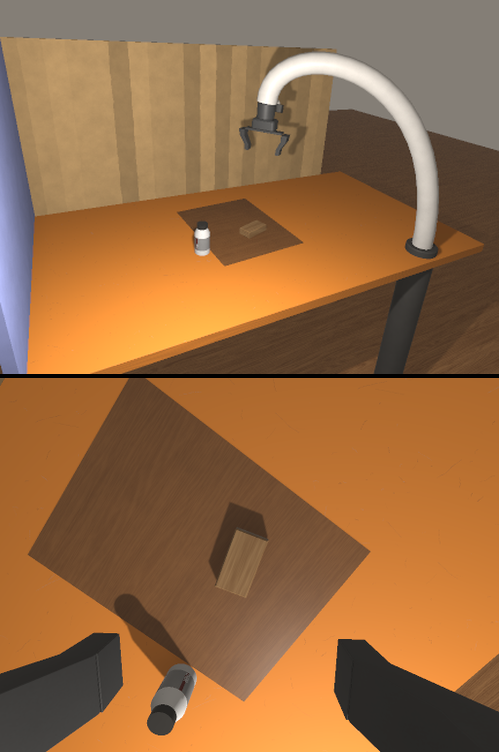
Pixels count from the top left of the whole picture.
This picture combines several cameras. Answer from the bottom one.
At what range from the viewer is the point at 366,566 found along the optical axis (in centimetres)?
37.0

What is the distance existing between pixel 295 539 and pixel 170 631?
210mm

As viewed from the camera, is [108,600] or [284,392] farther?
[108,600]

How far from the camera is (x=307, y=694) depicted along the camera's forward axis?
410mm

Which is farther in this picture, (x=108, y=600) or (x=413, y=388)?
(x=108, y=600)

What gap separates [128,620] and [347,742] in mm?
360

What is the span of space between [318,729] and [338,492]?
335mm

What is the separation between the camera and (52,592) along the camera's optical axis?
39.5 cm

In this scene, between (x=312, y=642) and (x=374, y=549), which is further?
(x=312, y=642)

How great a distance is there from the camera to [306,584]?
0.378 meters

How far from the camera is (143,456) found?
35.5 cm

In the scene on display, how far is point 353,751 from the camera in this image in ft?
1.393

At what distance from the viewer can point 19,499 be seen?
1.219ft

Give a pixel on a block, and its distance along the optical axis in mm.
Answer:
(241, 562), 353 mm

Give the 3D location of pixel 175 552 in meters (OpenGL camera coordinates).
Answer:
(-0.096, 0.016, -0.377)

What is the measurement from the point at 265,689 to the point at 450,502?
0.340 metres

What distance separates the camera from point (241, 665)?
1.327ft

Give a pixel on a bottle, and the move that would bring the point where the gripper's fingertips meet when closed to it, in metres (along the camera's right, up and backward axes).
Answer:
[171,699], offset (-0.083, -0.119, -0.227)

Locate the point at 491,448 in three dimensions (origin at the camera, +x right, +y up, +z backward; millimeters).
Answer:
(282, 137, -337)
